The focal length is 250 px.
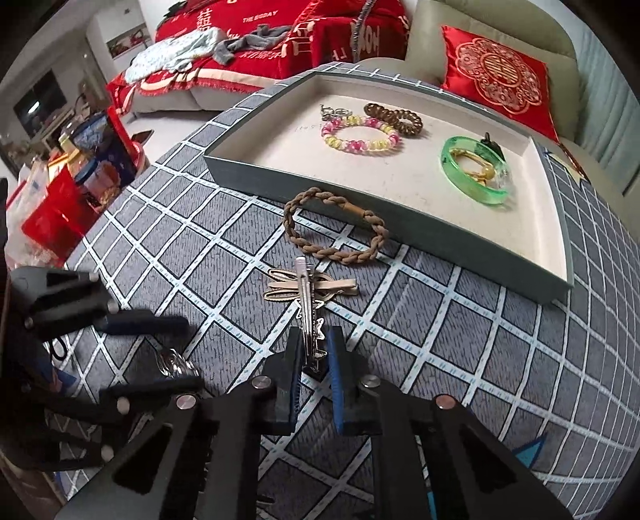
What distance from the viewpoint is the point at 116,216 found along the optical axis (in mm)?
205

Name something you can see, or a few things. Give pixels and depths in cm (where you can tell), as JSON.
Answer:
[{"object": "gold dragonfly clip", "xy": [331, 286], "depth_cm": 14.0}, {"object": "green bangle", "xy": [475, 176]}, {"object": "silver hair clip", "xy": [305, 315], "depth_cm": 13.4}, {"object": "brown spiral hair tie", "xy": [394, 116]}, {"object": "pink-and-yellow bead bracelet", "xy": [357, 133]}, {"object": "red-covered sofa", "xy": [260, 65], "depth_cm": 73.4}]

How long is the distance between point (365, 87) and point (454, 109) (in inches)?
4.39

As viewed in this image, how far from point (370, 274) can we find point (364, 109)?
6.94 inches

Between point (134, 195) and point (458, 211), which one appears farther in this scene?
point (134, 195)

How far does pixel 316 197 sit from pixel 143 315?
12.6 cm

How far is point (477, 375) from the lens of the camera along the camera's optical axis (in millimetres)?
111

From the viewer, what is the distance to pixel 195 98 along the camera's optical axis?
106.9 cm

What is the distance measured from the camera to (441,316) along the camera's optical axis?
0.130m

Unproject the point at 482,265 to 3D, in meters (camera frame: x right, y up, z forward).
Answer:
(0.106, 0.005, 0.128)

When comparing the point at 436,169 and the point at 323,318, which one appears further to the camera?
the point at 436,169

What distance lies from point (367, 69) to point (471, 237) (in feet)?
1.309

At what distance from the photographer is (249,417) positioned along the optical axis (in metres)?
0.062

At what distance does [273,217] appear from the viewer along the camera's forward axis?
0.173 metres

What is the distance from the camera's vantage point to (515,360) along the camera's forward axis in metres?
0.110

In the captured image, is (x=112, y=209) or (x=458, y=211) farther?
(x=112, y=209)

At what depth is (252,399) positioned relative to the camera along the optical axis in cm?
7.1

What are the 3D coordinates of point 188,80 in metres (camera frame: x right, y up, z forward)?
(-0.698, 1.075, 0.921)
